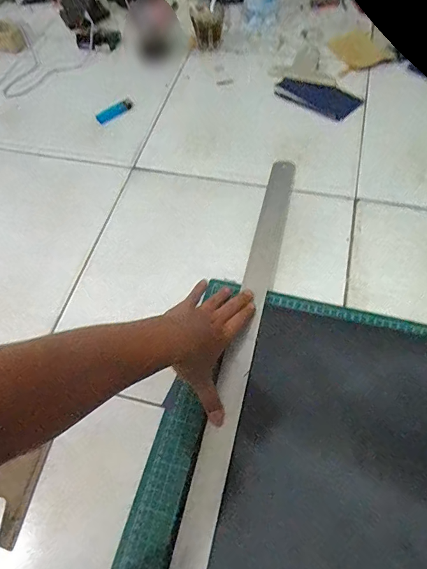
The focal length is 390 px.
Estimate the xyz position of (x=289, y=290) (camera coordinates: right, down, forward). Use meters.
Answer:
(0.111, 0.009, 0.567)

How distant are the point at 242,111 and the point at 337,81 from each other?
206mm

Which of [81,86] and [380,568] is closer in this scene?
[380,568]

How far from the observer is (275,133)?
2.393 ft

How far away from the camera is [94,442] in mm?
480

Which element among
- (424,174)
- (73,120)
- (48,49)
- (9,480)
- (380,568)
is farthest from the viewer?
(73,120)

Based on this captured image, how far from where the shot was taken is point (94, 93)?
101.4cm

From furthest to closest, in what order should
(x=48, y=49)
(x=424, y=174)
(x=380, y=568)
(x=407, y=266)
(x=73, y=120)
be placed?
(x=73, y=120)
(x=48, y=49)
(x=424, y=174)
(x=407, y=266)
(x=380, y=568)

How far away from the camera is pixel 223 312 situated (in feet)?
1.679

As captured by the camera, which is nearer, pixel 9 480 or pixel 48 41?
pixel 9 480

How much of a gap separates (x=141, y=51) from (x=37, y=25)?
0.252 metres

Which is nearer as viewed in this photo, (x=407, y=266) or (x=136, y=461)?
(x=136, y=461)

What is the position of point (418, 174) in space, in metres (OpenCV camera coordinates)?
(0.348, -0.187, 0.660)

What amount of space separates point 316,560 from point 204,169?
0.586 metres

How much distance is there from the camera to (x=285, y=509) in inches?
16.71

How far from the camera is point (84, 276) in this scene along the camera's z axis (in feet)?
1.984

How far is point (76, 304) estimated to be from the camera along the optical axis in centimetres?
58.0

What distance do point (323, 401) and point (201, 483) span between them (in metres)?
0.172

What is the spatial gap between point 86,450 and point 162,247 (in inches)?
12.49

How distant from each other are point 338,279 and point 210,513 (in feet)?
1.151

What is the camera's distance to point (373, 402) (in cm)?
46.6

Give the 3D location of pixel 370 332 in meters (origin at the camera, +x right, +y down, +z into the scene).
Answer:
(0.209, 0.064, 0.517)

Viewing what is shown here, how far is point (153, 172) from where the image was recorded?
70.8 centimetres
